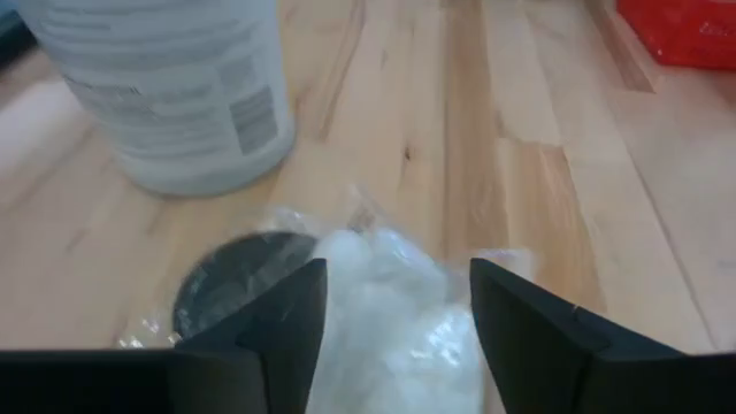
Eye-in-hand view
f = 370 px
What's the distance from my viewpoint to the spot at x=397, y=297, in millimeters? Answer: Around 163mm.
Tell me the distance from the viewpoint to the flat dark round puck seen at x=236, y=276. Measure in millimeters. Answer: Around 171mm.
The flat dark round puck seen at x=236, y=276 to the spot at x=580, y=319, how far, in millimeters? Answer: Around 144mm.
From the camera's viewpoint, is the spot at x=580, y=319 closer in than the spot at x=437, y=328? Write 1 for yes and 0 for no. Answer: 1
